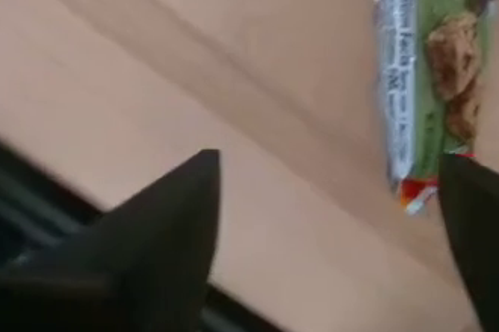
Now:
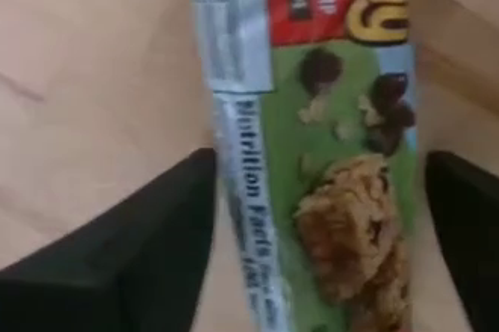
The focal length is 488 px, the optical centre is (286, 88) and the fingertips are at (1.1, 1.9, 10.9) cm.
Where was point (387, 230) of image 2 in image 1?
[473, 62]
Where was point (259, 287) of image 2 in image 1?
[398, 87]
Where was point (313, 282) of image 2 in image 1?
[431, 84]
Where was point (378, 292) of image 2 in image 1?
[462, 104]
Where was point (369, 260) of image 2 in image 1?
[461, 79]
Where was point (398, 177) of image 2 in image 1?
[482, 31]
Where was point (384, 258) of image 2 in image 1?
[469, 81]
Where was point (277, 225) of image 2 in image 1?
[416, 45]
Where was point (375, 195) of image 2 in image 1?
[469, 38]
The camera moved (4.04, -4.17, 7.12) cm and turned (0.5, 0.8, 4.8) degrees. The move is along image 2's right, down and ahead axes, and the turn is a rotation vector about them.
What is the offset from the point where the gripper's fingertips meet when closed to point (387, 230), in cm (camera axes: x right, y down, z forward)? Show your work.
Same point in image 1: (473, 62)
Lens distortion: small
Corrected for the turn = (473, 62) rotated by (-0.5, -0.8, -4.8) degrees = (463, 51)
Parallax in y = 51 - 230 = -179 px
Pixels from centre = 51 - 88 = -37 px
Depth = (focal length * move down - pixels from centre * move ahead) / parallax = (488 * (-4.17) - (-37) * 7.12) / (-179) = (-2034.96 - (-263.44)) / (-179) = -1771.52 / (-179) = 9.9 cm
Right of the camera = (x - centre x) * depth / focal length = (387 - 286) * 9.9 / 488 = 2.0 cm
Down from the camera = (y - centre y) * depth / focal length = (230 - 88) * 9.9 / 488 = 2.9 cm
From the fingertips = (right, down, depth) - fingertips = (2.0, 2.9, 9.9) - (1.1, 1.9, 10.9) = (0.9, 1.0, -1.0) cm
Between the fingers? yes
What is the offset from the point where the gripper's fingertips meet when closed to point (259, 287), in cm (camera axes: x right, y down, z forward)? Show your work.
Same point in image 1: (398, 87)
Lens distortion: small
Corrected for the turn = (398, 87) rotated by (-0.5, -0.8, -4.8) degrees = (391, 82)
Parallax in y = 82 - 287 = -205 px
Pixels from centre = 82 - 88 = -6 px
Depth = (focal length * move down - pixels from centre * move ahead) / parallax = (488 * (-4.17) - (-6) * 7.12) / (-205) = (-2034.96 - (-42.72)) / (-205) = -1992.24 / (-205) = 9.7 cm
Right of the camera = (x - centre x) * depth / focal length = (259 - 286) * 9.7 / 488 = -0.5 cm
Down from the camera = (y - centre y) * depth / focal length = (287 - 88) * 9.7 / 488 = 4.0 cm
From the fingertips = (right, down, depth) - fingertips = (-0.5, 4.0, 9.7) - (1.1, 1.9, 10.9) = (-1.6, 2.1, -1.2) cm
Between the fingers? maybe
